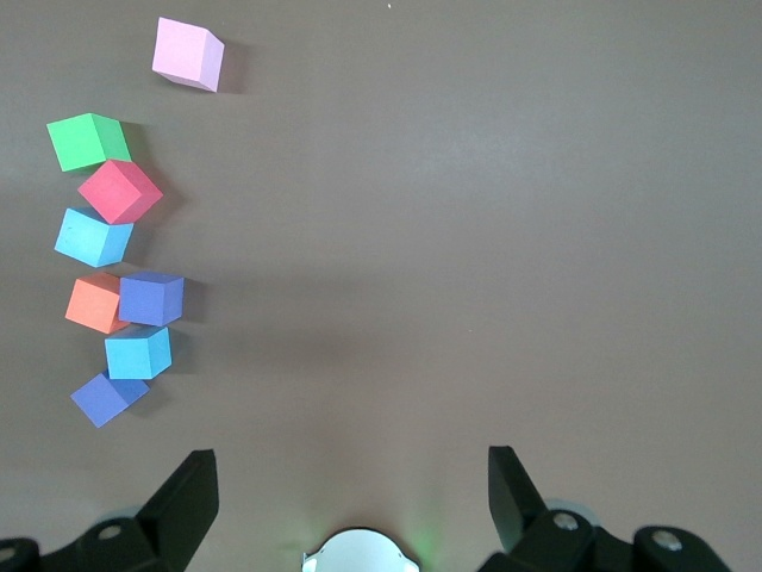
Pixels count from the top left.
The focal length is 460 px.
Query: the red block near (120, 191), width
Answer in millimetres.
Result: Around 80 mm across.
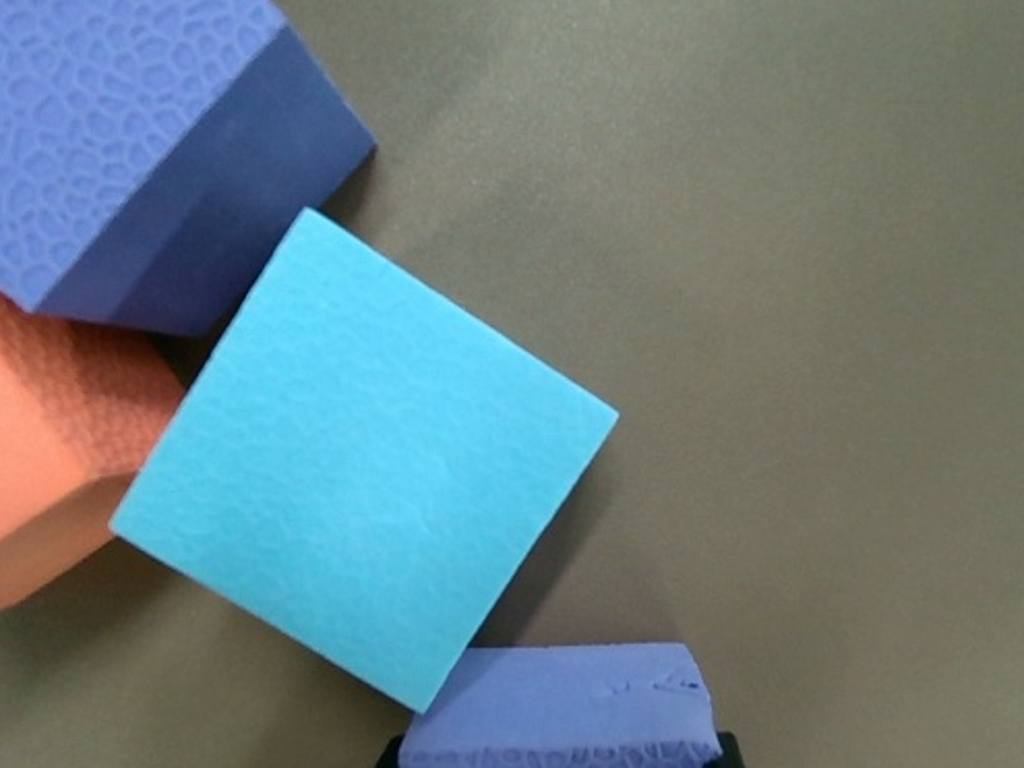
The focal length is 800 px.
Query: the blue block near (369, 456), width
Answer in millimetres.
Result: Around 57 mm across.
